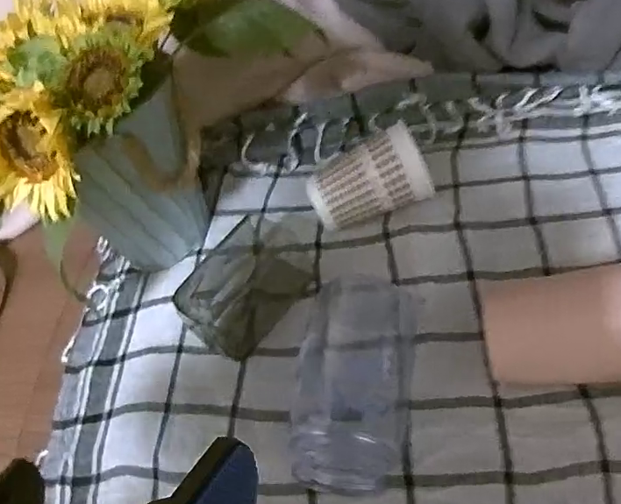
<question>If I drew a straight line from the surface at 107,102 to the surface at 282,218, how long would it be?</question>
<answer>22.1 cm</answer>
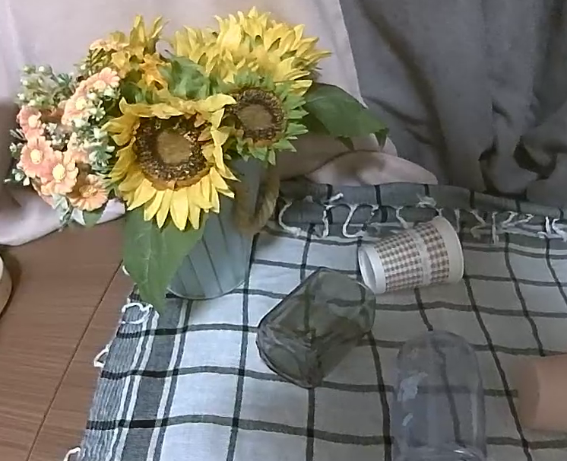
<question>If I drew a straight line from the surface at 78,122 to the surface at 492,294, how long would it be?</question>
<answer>43.3 cm</answer>
